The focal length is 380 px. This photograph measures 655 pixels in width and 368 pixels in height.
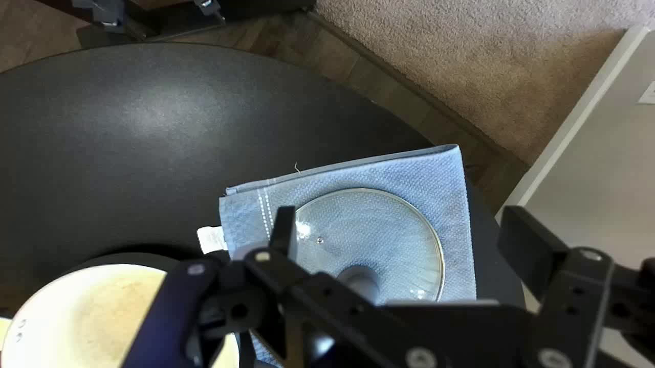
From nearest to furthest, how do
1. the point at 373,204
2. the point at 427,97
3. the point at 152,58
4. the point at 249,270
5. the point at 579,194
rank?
the point at 249,270 → the point at 152,58 → the point at 373,204 → the point at 579,194 → the point at 427,97

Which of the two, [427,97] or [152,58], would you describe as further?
[427,97]

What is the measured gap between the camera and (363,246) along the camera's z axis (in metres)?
0.530

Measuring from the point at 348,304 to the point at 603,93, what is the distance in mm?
1533

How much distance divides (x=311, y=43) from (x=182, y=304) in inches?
48.52

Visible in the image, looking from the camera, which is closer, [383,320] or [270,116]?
[383,320]

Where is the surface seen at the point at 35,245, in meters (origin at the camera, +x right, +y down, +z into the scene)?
(-0.375, 0.076, 0.479)

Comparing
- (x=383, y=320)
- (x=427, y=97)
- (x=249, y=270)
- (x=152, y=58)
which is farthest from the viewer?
(x=427, y=97)

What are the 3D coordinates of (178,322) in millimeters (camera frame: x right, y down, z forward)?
(-35, 32, 87)

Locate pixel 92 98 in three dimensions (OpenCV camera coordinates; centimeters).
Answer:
(-28.5, -10.5, 45.2)

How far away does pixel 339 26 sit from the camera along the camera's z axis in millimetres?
1221

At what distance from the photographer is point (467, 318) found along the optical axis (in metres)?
0.092

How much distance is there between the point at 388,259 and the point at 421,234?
6.0 centimetres

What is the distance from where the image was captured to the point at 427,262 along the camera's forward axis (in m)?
0.548

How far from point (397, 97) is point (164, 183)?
0.967m

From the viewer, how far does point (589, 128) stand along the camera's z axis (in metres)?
1.243

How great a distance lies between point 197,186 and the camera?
49.0 cm

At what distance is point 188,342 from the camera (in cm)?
8.1

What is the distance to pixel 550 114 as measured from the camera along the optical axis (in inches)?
53.93

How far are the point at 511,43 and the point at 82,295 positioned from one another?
4.575 ft

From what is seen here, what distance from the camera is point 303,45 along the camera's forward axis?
4.003 feet

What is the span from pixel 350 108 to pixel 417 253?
229 millimetres

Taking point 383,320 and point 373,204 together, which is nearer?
point 383,320
